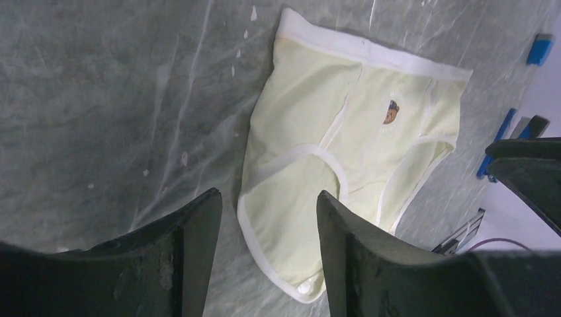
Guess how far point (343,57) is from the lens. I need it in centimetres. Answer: Approx. 19.4 centimetres
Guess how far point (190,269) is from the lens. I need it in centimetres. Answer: Approx. 9.7 centimetres
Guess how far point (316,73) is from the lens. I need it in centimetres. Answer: Approx. 18.6 centimetres
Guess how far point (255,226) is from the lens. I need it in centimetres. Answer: Approx. 20.0 centimetres
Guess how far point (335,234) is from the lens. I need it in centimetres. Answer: Approx. 9.6 centimetres
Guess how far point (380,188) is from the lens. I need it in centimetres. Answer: Approx. 30.1 centimetres
